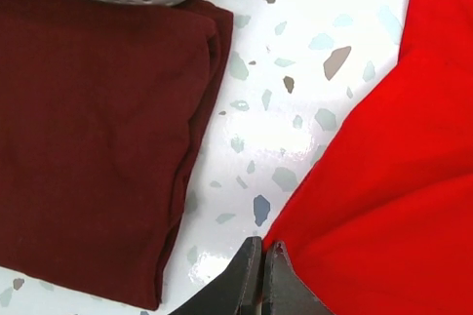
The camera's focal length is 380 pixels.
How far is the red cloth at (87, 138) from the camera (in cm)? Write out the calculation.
Real size ≈ 20.3 cm
Edge pixels: (73, 288), (100, 3)
Size in the image = √((100 − 73)² + (288 − 3)²) = 286 px
Distance from the camera = focal length × real size ÷ size in the image = 380 × 20.3 ÷ 286 = 27.0 cm
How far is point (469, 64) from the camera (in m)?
0.252
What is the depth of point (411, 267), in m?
0.255
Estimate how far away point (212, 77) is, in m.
0.262
